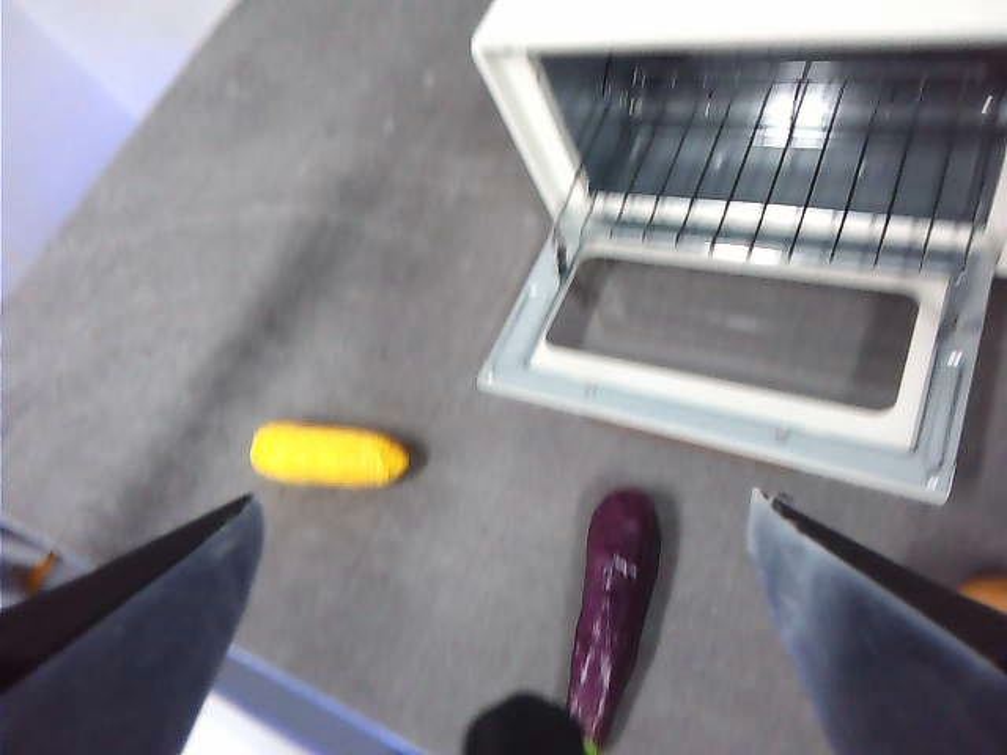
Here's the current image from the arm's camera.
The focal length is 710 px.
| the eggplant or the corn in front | The eggplant. |
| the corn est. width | 0.045 metres. |
